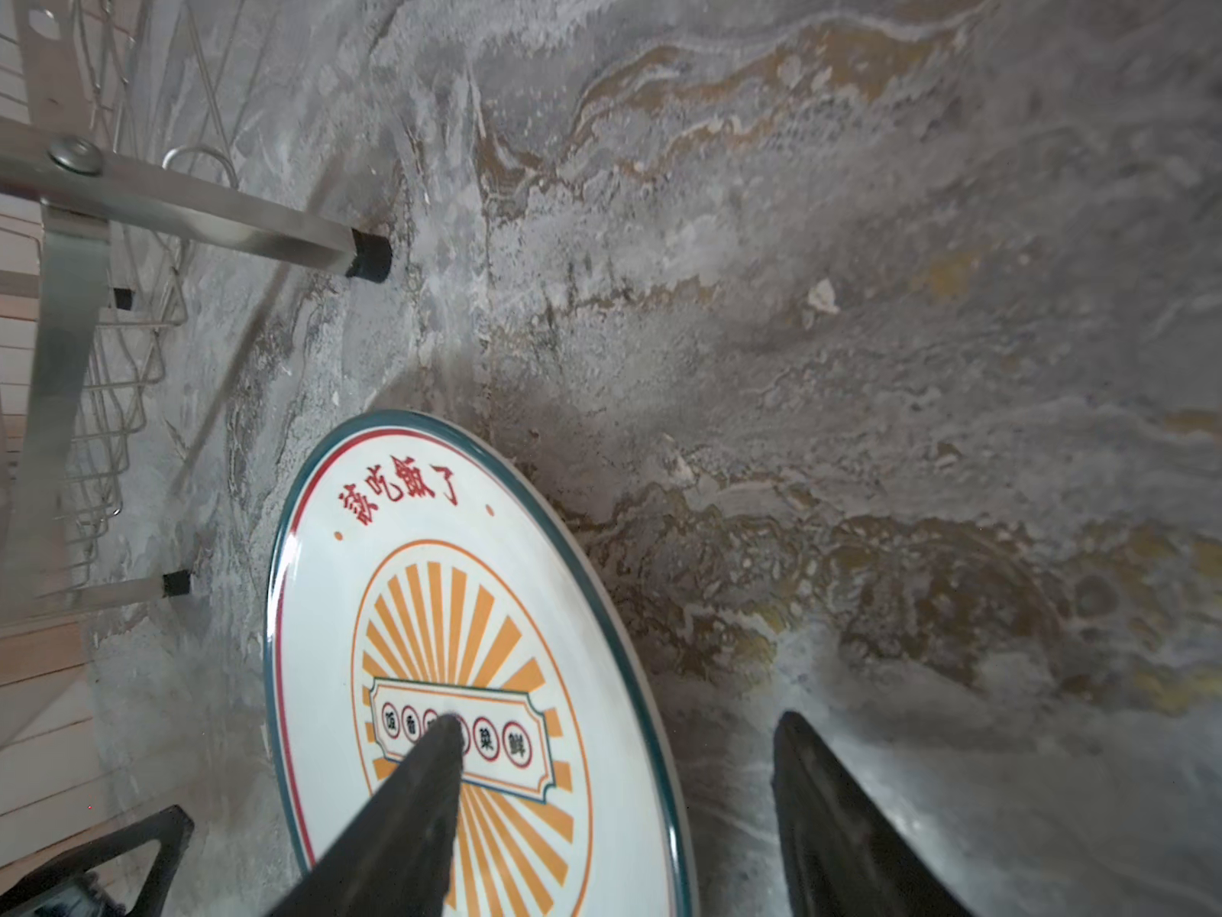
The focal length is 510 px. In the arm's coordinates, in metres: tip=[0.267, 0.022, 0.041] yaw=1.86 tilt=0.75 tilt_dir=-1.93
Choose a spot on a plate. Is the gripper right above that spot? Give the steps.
Plate: pixel (439, 603)
Spot straight below the gripper: (709, 675)
Gap right in the image ≈ -0.097 m
Gap up in the image ≈ 0.000 m
Image right, in the arm's axes = (cos(yaw), sin(yaw)) = (cos(1.86), sin(1.86)) = (-0.285, 0.958)
Image up, in the arm's axes = (-sin(yaw), cos(yaw)) = (-0.958, -0.285)
Move = gap right × image right + gap up × image up = -0.097 × (-0.285, 0.958) + 0.000 × (-0.958, -0.285) = (0.028, -0.093) m
New position = tip + move = (0.267, 0.022) + (0.028, -0.093) = (0.295, -0.071) m
Distance to move = √(0.028² + (-0.093)²) = 0.097 m
Lined up (within 0.02 m)? 0.097 ≥ 0.02, so no
